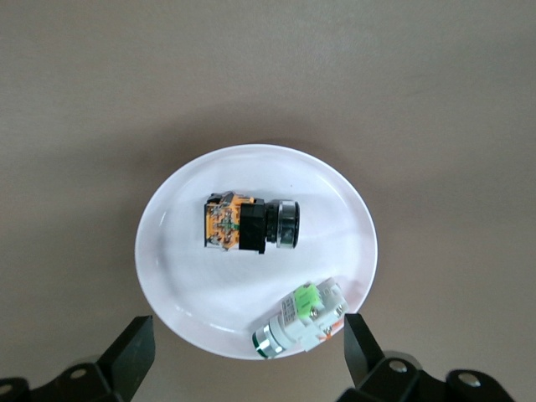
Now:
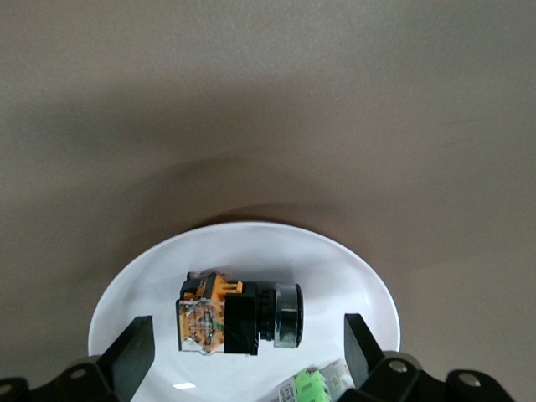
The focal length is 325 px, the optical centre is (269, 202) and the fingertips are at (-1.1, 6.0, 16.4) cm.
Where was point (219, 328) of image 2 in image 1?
[236, 228]
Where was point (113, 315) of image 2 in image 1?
[154, 228]
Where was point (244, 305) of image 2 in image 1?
[255, 210]
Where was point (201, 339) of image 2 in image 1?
[221, 237]
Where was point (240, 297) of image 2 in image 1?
[252, 204]
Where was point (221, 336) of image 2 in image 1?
[237, 235]
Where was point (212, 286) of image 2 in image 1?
[231, 199]
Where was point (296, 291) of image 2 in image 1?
[294, 206]
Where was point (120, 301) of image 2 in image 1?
[158, 216]
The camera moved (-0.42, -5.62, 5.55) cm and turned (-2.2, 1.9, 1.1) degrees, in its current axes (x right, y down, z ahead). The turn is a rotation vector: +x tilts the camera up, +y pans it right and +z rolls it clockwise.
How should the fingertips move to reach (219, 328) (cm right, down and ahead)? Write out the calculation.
Same point in image 1: (236, 228)
Lens distortion: small
With the camera's turn undone = (236, 228) rotated by (2.2, -1.9, -1.1) degrees = (226, 216)
Disparity in y = 216 − 328 = -112 px
Pixels from centre = 216 − 202 = 14 px
Depth = (focal length × move down − pixels from centre × move ahead) / disparity = (325 × (-5.62) − 14 × 5.55) / (-112) = (-1826.5 − 77.7) / (-112) = -1904.2 / (-112) = 17.0 cm
Right of the camera = (x − centre x) × depth / focal length = (219 − 269) × 17.0 / 325 = -2.6 cm
Down from the camera = (y − centre y) × depth / focal length = (328 − 202) × 17.0 / 325 = 6.6 cm
Offset = (right, down, depth) − fingertips = (-2.6, 6.6, 17.0) − (-1.1, 6.0, 16.4) = (-1.5, 0.6, 0.6) cm
Would the fingertips close on that exact spot? maybe
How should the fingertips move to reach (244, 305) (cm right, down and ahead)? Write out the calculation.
Same point in image 1: (255, 210)
Lens distortion: small
With the camera's turn undone = (255, 210) rotated by (2.2, -1.9, -1.1) degrees = (244, 198)
Disparity in y = 198 − 305 = -107 px
Pixels from centre = 198 − 202 = -4 px
Depth = (focal length × move down − pixels from centre × move ahead) / disparity = (325 × (-5.62) − (-4) × 5.55) / (-107) = (-1826.5 − (-22.2)) / (-107) = -1804.3 / (-107) = 16.9 cm
Right of the camera = (x − centre x) × depth / focal length = (244 − 269) × 16.9 / 325 = -1.3 cm
Down from the camera = (y − centre y) × depth / focal length = (305 − 202) × 16.9 / 325 = 5.4 cm
Offset = (right, down, depth) − fingertips = (-1.3, 5.4, 16.9) − (-1.1, 6.0, 16.4) = (-0.2, -0.6, 0.5) cm
Would the fingertips close on that exact spot? maybe
